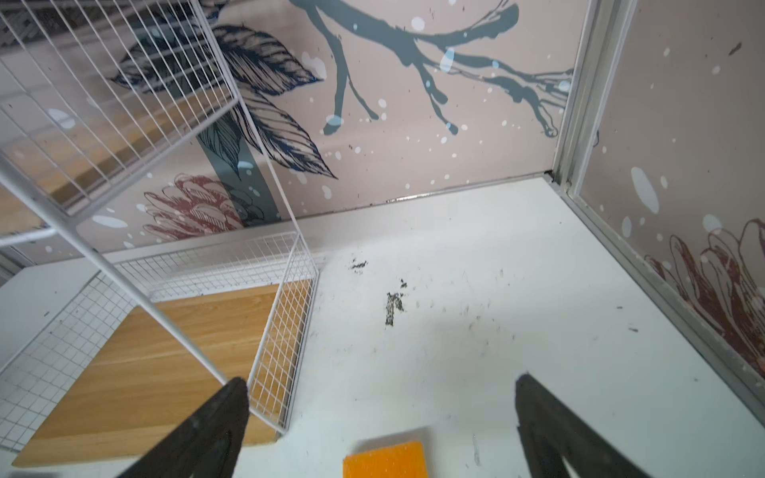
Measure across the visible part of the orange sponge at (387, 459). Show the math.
Physical span ≈ 6.7 cm
Endpoints: (344, 459), (424, 459)
Span in pixels = 424 - 344 = 80 px
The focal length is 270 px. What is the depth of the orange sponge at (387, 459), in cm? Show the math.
Distance = focal length × physical span / span in pixels = 270 × 6.7 / 80 = 22.6 cm
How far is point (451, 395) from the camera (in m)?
0.264
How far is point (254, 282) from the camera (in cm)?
42.6
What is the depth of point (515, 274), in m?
0.349
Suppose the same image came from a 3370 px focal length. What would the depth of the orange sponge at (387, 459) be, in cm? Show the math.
Distance = focal length × physical span / span in pixels = 3370 × 6.7 / 80 = 282.2 cm
